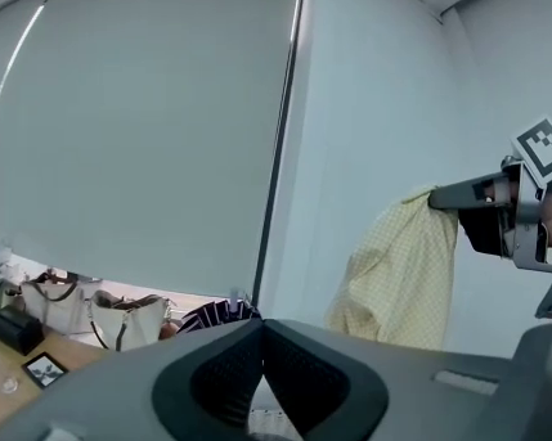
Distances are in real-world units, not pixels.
distance between the spot at x=194, y=289 and the spot at x=297, y=121: 0.764 meters
distance between the spot at x=323, y=178 and the spot at x=121, y=232: 0.802 meters
distance between the spot at x=417, y=108 and the spot at x=107, y=273: 1.565 meters
camera range to the spot at x=121, y=232: 0.652 meters
the spot at x=152, y=305 distance from viewpoint: 0.602 meters
camera range to the spot at x=417, y=108: 0.730 meters
